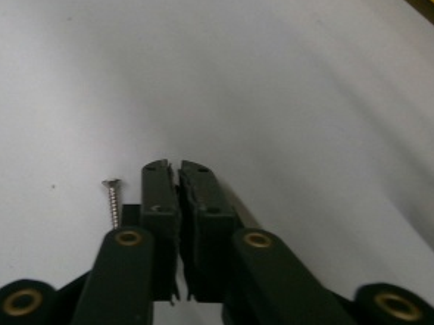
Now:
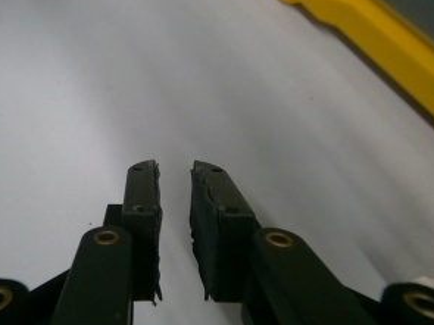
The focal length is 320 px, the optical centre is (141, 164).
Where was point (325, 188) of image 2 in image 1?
[340, 126]
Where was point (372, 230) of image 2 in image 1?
[398, 171]
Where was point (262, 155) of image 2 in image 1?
[263, 90]
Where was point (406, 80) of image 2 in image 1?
out of view
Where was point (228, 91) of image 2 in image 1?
[218, 17]
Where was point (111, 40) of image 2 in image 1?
out of view
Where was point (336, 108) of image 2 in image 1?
[347, 31]
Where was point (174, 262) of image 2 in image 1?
hidden
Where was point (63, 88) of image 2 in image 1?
[12, 22]
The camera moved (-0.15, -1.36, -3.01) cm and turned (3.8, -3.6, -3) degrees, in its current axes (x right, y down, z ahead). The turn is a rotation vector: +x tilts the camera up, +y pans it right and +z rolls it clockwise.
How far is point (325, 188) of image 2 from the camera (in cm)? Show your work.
Same point in image 1: (340, 126)
Lens distortion: small
Corrected for the turn = (340, 126) rotated by (-3.8, 3.6, 3) degrees = (369, 158)
Parallax in x = 369 − 325 = 44 px
Pixels from centre = 369 − 141 = 228 px
Depth = (focal length × move right − pixels from centre × move ahead) ÷ parallax = (320 × (-0.15) − 228 × (-3.01)) ÷ 44 = (-48 − (-686.28)) ÷ 44 = 638.28 ÷ 44 = 14.5 cm
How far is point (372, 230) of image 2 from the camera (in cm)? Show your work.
Same point in image 1: (398, 171)
Lens distortion: small
Corrected for the turn = (398, 171) rotated by (-3.8, 3.6, 3) degrees = (433, 208)
Parallax in x = 433 − 372 = 61 px
Pixels from centre = 433 − 141 = 292 px
Depth = (focal length × move right − pixels from centre × move ahead) ÷ parallax = (320 × (-0.15) − 292 × (-3.01)) ÷ 61 = (-48 − (-878.92)) ÷ 61 = 830.92 ÷ 61 = 13.6 cm
